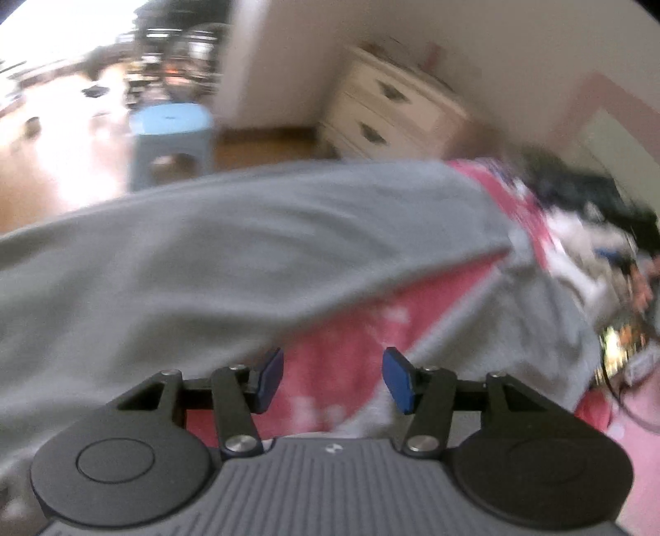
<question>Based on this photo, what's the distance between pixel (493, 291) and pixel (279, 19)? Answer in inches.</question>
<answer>Roughly 45.0 in in a straight line.</answer>
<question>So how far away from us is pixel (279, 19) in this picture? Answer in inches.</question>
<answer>Approximately 31.9 in.</answer>
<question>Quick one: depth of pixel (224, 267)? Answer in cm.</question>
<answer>Maybe 21.9 cm.</answer>
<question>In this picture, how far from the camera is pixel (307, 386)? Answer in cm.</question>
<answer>Estimated at 19.3 cm.</answer>
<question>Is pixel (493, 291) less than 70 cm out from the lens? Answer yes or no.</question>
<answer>Yes.</answer>
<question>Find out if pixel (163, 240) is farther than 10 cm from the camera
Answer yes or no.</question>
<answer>Yes.</answer>
